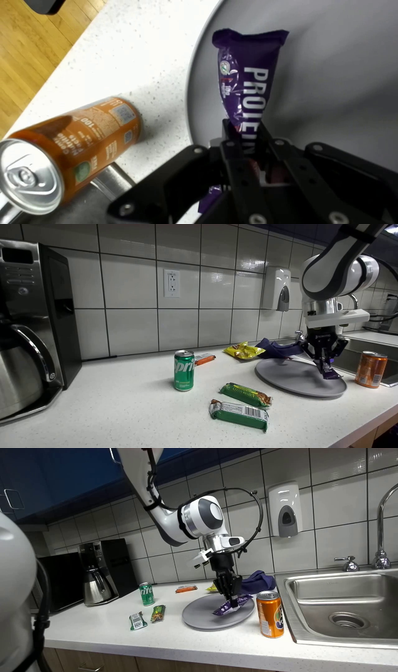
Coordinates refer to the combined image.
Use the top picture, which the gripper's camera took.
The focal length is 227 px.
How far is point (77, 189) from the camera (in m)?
0.15
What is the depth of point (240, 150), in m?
0.12
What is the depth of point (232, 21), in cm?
18.0
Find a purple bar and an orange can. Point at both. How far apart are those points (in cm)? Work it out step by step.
Purple bar: at (248, 78), depth: about 13.4 cm
Orange can: at (83, 137), depth: about 16.0 cm
Difference across the image: about 11.7 cm
Depth difference = 16.0 - 13.4 = 2.6 cm
Distance = sqrt(difference across the image^2 + depth difference^2) = sqrt(11.7^2 + 2.6^2) = 12.0 cm
